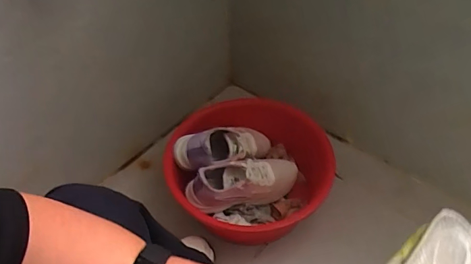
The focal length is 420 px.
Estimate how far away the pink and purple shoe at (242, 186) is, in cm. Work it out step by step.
Edge pixels: (185, 193), (298, 173)
Real span across the line of sight ≈ 23.8 cm
Span in pixels = sqrt((298 - 185)^2 + (193 - 173)^2) = 115 px
Distance = focal length * real span / span in pixels = 420 * 23.8 / 115 = 86.9 cm
